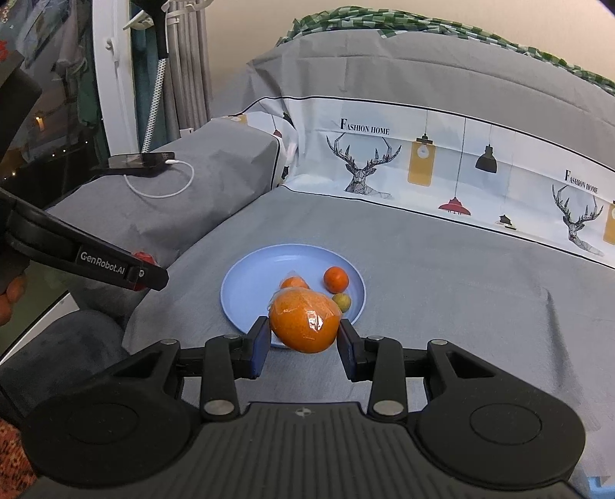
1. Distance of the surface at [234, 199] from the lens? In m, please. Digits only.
0.54
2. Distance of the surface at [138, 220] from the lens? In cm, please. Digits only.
35
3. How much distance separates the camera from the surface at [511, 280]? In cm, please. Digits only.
42
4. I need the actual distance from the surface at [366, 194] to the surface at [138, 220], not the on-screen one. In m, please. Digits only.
0.52
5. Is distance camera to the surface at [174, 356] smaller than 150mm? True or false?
True.
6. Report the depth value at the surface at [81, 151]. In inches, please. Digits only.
53
